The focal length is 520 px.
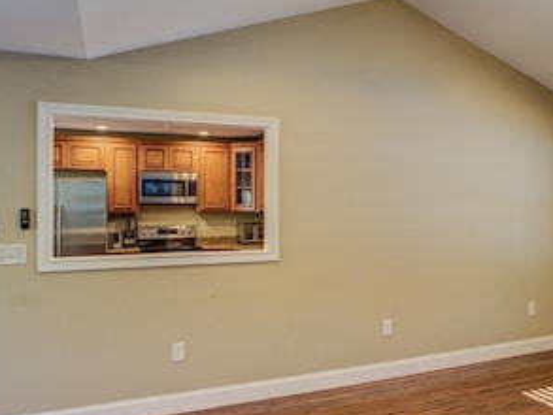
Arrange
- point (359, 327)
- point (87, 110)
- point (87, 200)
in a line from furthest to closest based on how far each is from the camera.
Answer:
point (87, 200) > point (359, 327) > point (87, 110)

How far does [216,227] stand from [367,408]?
3.63m

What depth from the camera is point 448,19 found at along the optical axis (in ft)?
14.1

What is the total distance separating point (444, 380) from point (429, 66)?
2.69 m

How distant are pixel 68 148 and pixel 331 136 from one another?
338 centimetres

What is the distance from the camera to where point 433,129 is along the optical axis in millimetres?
4439

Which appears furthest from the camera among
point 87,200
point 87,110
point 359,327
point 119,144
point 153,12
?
point 119,144

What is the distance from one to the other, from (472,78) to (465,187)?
1010 millimetres

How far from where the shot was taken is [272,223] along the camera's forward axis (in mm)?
3963

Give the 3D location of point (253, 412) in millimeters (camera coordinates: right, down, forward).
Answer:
(-133, 1444, 3730)

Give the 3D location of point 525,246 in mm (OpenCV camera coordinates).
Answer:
(2448, 378, 4792)

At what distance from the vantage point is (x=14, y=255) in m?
3.49

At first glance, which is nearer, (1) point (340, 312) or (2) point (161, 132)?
(1) point (340, 312)

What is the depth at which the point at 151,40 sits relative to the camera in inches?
140

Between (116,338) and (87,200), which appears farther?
(87,200)

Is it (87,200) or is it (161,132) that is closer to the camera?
(87,200)

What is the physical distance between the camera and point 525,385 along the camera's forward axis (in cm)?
394

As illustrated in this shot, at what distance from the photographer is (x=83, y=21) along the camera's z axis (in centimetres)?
292

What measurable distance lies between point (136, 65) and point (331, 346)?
99.8 inches

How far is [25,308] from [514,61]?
4.41 metres

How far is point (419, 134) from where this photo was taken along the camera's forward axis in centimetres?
439

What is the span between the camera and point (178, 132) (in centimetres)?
638

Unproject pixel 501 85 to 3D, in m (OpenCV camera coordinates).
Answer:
(2.14, -1.16, 4.67)
